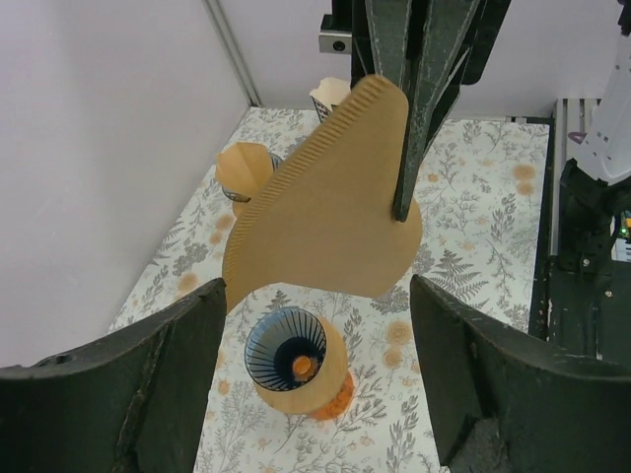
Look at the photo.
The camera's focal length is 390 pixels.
Give me the side offset to the blue ribbed bowl at (290,332), measured from the fingertips.
[A] 3.6 centimetres right
[B] 3.6 centimetres left
B
Camera distance of the blue ribbed bowl at (290,332)?
[A] 32.2 centimetres
[B] 14.8 centimetres
[C] 21.8 centimetres
[D] 47.4 centimetres
D
